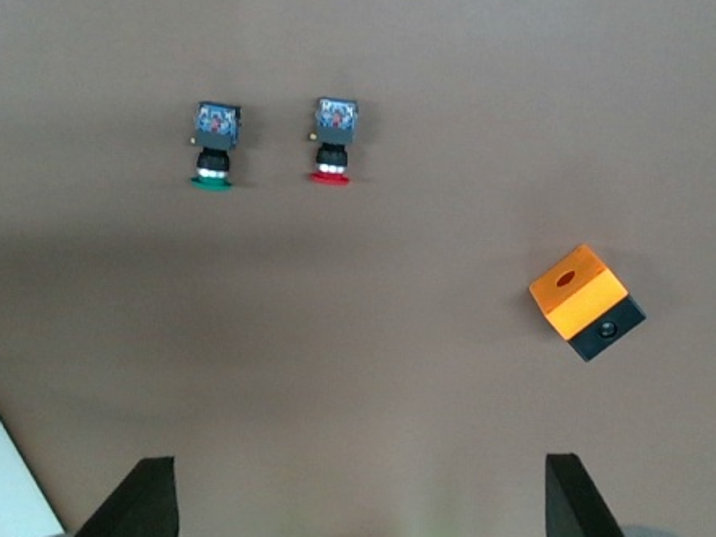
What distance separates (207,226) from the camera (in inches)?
24.94

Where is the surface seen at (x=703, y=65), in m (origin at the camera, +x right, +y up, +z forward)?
(0.324, 0.190, 0.555)

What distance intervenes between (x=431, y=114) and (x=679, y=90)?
23.7 centimetres

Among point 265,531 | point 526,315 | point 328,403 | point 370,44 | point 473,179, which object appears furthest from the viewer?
point 265,531

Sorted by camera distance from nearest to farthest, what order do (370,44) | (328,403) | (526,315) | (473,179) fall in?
(370,44) → (473,179) → (526,315) → (328,403)

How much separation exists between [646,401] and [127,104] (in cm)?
62.2

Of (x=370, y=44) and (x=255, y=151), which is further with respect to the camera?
(x=255, y=151)

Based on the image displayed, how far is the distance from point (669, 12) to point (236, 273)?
484 mm

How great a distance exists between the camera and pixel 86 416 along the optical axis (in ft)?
2.348

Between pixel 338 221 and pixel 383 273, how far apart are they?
0.071 meters

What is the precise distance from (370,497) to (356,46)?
50.1cm

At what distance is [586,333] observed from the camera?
0.574 m

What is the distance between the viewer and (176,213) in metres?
0.630

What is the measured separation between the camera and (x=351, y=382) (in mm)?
689

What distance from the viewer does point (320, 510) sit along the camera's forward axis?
2.464 feet

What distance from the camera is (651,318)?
0.648 m

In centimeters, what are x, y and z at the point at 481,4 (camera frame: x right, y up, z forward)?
(11.1, 23.9, 54.7)

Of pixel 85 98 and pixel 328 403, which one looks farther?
pixel 328 403

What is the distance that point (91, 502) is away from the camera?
2.479ft

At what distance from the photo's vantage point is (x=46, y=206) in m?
0.634

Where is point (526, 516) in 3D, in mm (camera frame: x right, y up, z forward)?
(200, -294, 743)

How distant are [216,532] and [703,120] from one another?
2.299 ft

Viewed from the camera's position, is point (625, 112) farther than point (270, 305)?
No
